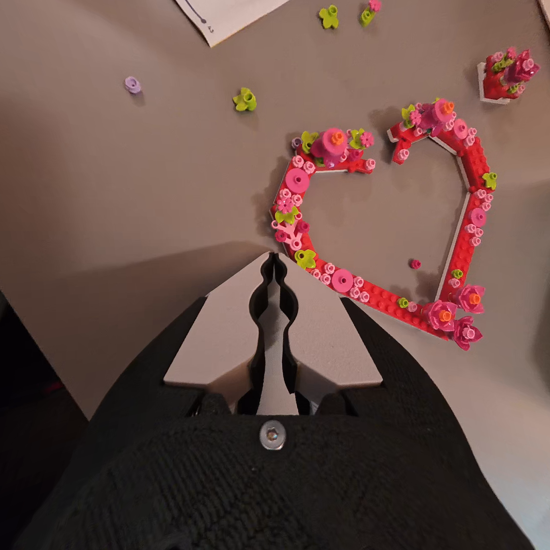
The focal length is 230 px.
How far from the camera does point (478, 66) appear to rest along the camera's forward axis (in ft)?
0.680

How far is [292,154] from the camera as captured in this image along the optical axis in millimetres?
162

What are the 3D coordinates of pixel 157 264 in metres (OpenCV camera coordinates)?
(-0.071, -0.006, 0.138)

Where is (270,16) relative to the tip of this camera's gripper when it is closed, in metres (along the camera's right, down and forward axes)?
(-0.003, -0.166, 0.007)

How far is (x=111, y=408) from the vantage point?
0.059 m

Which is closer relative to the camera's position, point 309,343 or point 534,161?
point 309,343

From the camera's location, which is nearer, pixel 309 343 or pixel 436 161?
pixel 309 343

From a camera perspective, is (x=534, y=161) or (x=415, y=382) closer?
(x=415, y=382)

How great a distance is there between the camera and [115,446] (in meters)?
0.052

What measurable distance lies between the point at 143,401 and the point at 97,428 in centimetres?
1.0

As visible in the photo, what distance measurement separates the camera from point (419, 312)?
176 millimetres

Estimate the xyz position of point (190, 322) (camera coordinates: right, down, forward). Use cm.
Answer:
(-3.1, 1.7, 8.4)

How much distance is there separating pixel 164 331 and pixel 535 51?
409 millimetres

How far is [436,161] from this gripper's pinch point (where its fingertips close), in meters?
0.163

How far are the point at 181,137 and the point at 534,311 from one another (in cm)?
33.4

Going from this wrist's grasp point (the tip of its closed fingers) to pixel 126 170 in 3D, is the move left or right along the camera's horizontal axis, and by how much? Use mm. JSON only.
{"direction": "left", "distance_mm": 87}

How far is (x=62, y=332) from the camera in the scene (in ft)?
0.411

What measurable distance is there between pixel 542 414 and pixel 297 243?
0.288m

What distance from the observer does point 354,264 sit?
17.2cm

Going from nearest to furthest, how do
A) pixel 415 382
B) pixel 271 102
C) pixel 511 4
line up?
pixel 415 382
pixel 271 102
pixel 511 4

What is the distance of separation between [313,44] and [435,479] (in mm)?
242

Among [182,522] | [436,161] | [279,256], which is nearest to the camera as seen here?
[182,522]

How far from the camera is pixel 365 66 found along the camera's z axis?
7.04 inches

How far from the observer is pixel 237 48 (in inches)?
6.07

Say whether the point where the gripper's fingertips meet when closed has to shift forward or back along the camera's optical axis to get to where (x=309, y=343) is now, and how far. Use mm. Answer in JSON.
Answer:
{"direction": "back", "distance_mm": 77}

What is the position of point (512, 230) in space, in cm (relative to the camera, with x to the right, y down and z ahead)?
(21.9, -4.1, 21.3)

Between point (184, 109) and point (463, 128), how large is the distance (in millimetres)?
213
